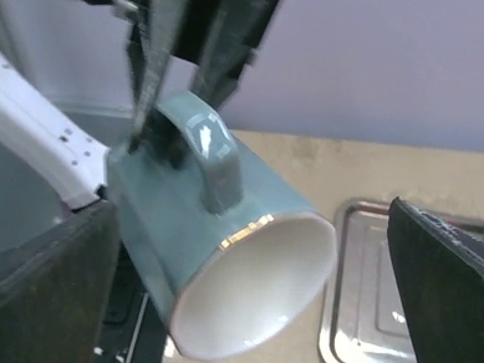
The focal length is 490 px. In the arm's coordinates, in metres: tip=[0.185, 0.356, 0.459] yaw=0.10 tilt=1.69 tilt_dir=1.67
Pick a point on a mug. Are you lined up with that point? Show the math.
Mug: pixel (232, 252)
Going straight down, the gripper lands at: (244, 347)
Error right in the picture ~ -0.006 m
Error up in the picture ~ 0.010 m
Picture right, in the arm's axes = (cos(yaw), sin(yaw)) = (cos(0.10), sin(0.10)) = (0.995, 0.100)
Picture up, in the arm's axes = (-sin(yaw), cos(yaw)) = (-0.100, 0.995)
Move = error right * picture right + error up * picture up = -0.006 * (0.995, 0.100) + 0.010 * (-0.100, 0.995) = (-0.007, 0.009) m
Target = tip + move = (0.185, 0.356) + (-0.007, 0.009) = (0.178, 0.365) m
Distance to move = sqrt((-0.007)**2 + 0.009**2) = 0.011 m
Lined up (within 0.02 m)? 0.011 < 0.02, so yes
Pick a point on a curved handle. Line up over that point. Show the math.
Curved handle: pixel (207, 137)
Going straight down, the gripper lands at: (244, 347)
Error right in the picture ~ -0.016 m
Error up in the picture ~ 0.031 m
Picture right, in the arm's axes = (cos(yaw), sin(yaw)) = (cos(0.10), sin(0.10)) = (0.995, 0.100)
Picture up, in the arm's axes = (-sin(yaw), cos(yaw)) = (-0.100, 0.995)
Move = error right * picture right + error up * picture up = -0.016 * (0.995, 0.100) + 0.031 * (-0.100, 0.995) = (-0.019, 0.029) m
Target = tip + move = (0.185, 0.356) + (-0.019, 0.029) = (0.166, 0.385) m
Distance to move = sqrt((-0.019)**2 + 0.029**2) = 0.035 m
Already lined up (within 0.02 m)? 0.035 >= 0.02, so no
